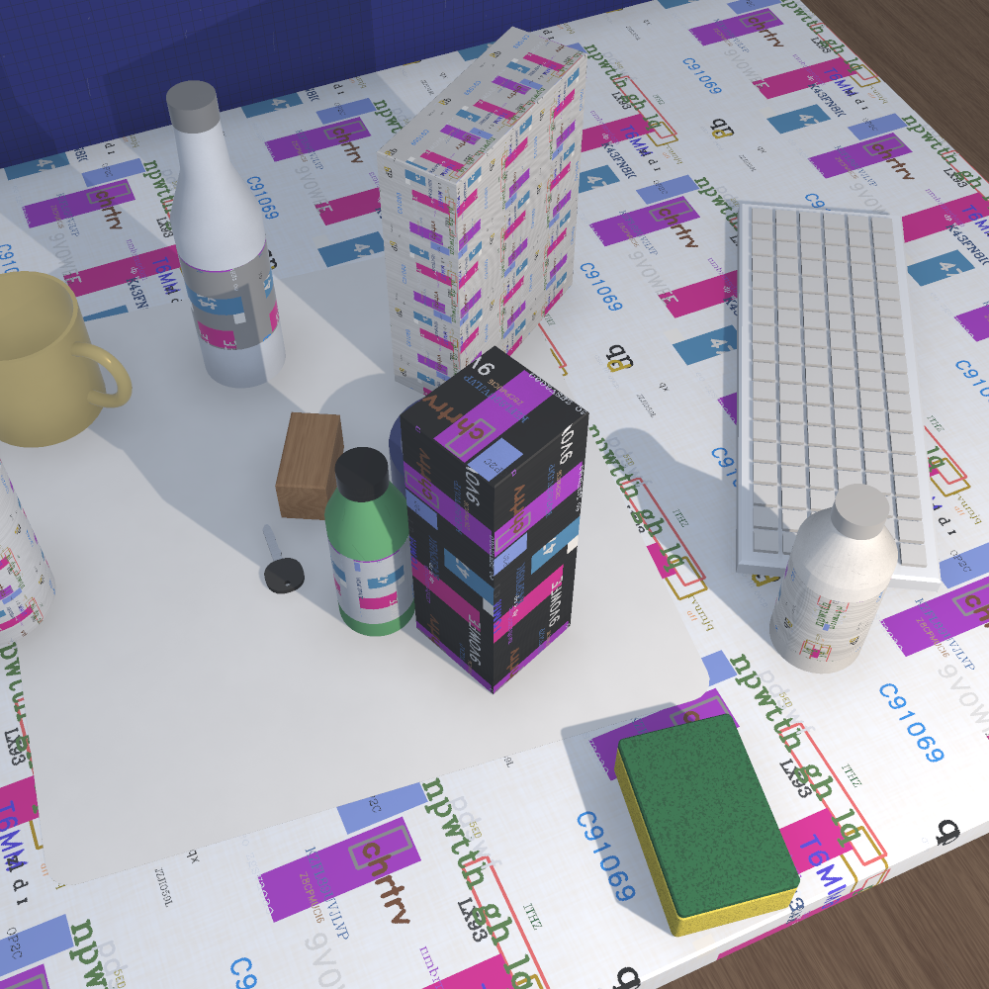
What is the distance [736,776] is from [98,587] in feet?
1.386

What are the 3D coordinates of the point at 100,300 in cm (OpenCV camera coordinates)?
(-30.4, -15.0, 103.8)

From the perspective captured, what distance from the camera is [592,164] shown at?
3.739 feet

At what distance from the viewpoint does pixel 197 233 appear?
0.869 meters

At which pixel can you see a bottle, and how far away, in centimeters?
(370, 545), 77.5 centimeters

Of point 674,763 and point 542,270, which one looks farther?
point 542,270

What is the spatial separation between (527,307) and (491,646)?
12.06 inches

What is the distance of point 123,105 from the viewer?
113.8 cm

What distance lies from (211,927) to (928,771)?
423 mm

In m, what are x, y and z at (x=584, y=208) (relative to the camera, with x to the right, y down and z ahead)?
(0.074, -0.235, 1.105)

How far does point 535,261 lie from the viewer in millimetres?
963

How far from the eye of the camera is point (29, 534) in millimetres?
815

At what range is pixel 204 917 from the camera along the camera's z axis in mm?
741

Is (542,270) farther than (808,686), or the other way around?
(542,270)

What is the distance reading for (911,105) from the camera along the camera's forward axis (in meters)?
2.643

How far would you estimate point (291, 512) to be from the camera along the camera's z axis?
35.53 inches

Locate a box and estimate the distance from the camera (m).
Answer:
[494,513], 0.680 m

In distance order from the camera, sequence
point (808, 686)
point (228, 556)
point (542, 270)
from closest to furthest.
point (808, 686) → point (228, 556) → point (542, 270)

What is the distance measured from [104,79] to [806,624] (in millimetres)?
730
